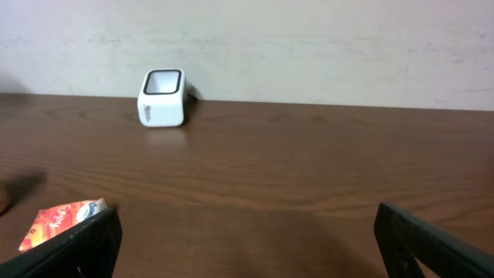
<question>For alignment with the orange packet, is a rightward move of the end effector required? Write 1 for yes and 0 for no.</question>
<answer>0</answer>
<question>Quick check: fingertips to the orange packet, along the approach axis, how far? I need it in centimetres. Answer in a sentence.</question>
<answer>That'd be 13.7cm.</answer>
